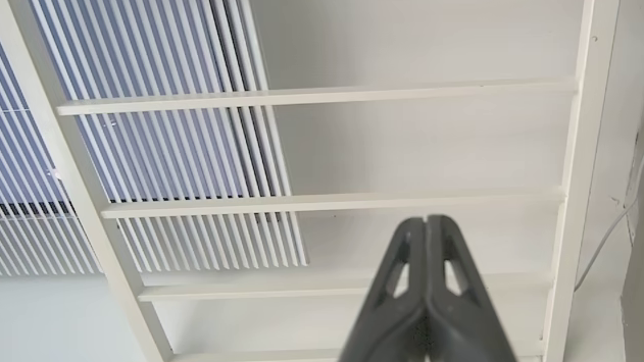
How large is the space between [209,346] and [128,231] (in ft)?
1.026

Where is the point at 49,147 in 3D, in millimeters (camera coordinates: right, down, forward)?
(-444, -55, 904)

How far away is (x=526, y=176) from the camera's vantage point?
1052mm

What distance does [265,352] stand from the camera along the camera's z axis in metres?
1.128

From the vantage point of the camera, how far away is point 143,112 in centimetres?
95.0

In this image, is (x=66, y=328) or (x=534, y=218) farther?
(x=66, y=328)

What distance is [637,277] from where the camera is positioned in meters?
0.915

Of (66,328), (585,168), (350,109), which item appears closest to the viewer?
(585,168)

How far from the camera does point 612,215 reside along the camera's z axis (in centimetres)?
101.5

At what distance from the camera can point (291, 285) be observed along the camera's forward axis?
103.2 cm

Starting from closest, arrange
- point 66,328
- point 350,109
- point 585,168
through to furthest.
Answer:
point 585,168 → point 350,109 → point 66,328

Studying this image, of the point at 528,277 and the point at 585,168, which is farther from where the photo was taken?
the point at 528,277

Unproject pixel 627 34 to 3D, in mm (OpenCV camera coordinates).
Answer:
(566, -277, 854)

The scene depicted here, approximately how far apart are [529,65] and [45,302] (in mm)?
1290

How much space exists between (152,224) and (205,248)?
0.112m

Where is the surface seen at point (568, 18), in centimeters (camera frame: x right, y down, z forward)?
(46.2, -30.7, 88.1)

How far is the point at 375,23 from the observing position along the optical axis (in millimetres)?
961

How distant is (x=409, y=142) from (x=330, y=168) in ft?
0.624

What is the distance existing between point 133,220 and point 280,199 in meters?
0.330

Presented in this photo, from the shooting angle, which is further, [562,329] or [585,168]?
[562,329]

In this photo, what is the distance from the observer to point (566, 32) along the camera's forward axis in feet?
2.923

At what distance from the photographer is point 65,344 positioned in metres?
1.310

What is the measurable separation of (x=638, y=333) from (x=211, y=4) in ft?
3.333
